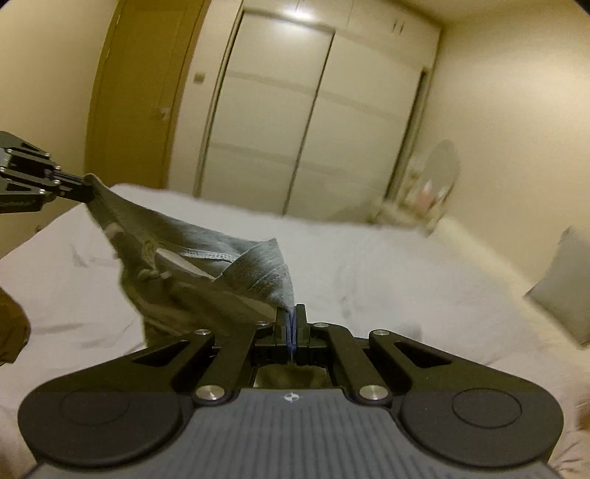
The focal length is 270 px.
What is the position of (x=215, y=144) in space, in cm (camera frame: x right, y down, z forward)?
(-59.9, -87.9, 206.4)

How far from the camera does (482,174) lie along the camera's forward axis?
1.331 meters

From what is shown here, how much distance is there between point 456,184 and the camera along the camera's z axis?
154.5 cm

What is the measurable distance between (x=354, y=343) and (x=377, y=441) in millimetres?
42

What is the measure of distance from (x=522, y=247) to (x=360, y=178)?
1.481m

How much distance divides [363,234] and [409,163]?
110.0 cm

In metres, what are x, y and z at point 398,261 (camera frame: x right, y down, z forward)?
(0.479, 0.040, 1.145)

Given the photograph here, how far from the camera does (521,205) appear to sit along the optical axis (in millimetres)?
1046

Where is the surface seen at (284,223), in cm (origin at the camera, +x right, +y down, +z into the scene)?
(-2.5, -14.8, 143.0)

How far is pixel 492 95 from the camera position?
1185mm

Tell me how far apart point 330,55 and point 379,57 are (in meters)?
0.422

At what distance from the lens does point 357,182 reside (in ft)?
7.420

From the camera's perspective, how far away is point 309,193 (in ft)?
7.518

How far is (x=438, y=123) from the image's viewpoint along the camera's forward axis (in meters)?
1.737

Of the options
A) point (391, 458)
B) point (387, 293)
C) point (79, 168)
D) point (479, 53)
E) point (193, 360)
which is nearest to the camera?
point (391, 458)

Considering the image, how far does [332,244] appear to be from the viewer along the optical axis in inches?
50.94

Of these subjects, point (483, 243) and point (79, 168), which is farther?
point (79, 168)

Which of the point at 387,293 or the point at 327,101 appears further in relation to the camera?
the point at 327,101

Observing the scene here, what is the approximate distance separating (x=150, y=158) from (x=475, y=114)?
8.296 feet

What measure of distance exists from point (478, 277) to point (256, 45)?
86.66 inches

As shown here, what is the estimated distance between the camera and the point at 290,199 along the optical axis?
230.8cm

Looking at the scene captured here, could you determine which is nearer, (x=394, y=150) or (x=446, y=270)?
(x=446, y=270)

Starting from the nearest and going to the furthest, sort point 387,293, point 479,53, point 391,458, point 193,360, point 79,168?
point 391,458 → point 193,360 → point 387,293 → point 479,53 → point 79,168
